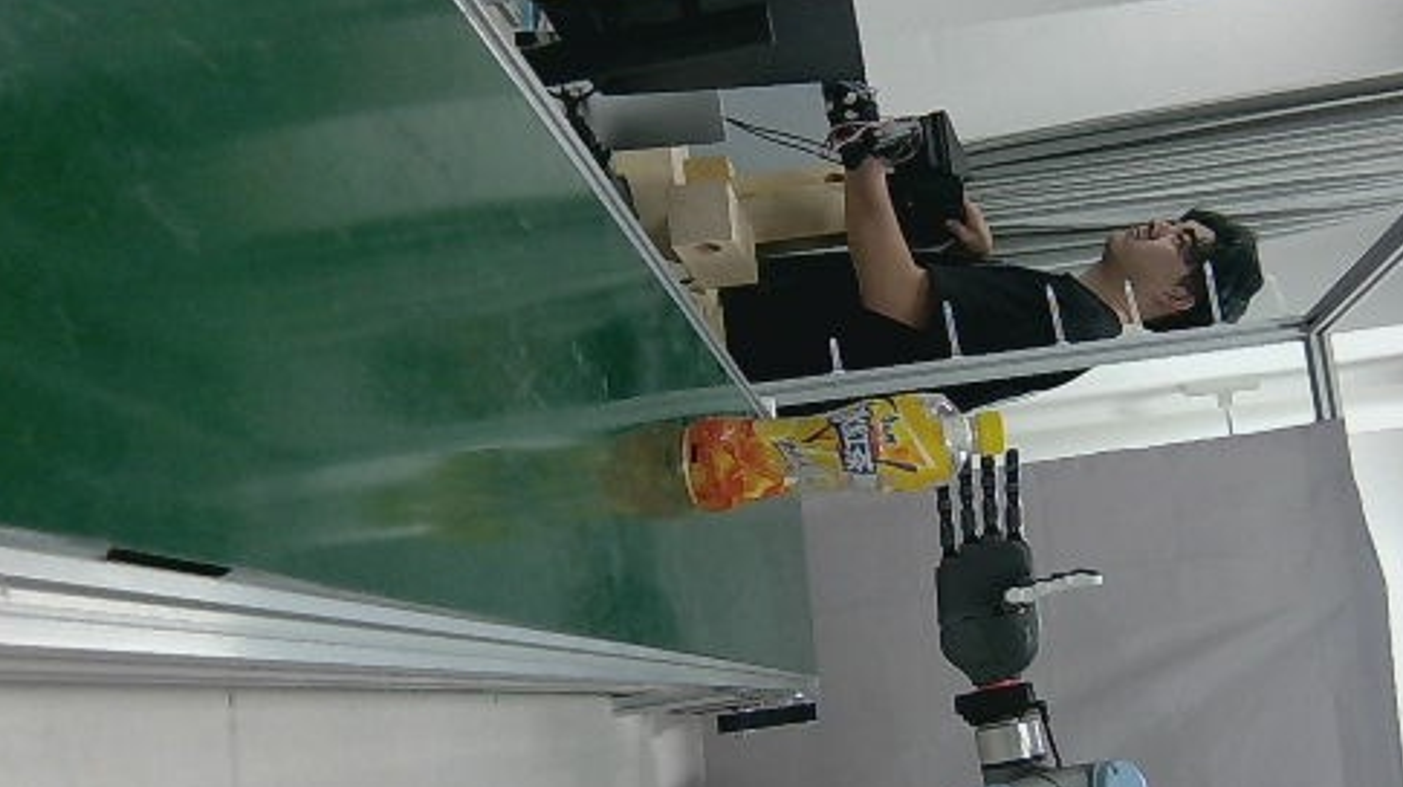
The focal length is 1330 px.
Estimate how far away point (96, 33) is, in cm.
28.6
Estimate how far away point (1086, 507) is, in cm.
185.5
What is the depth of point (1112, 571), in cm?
183.7
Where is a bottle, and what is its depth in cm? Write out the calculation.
Pixel: (903, 438)
Edges: (839, 409), (847, 487)
Span in the image = √((847 - 839)² + (487 - 409)²) = 78 px
Actual span ≈ 5.8 cm
Depth = focal length · actual span / span in the image = 1330 · 5.8 / 78 = 98.9 cm
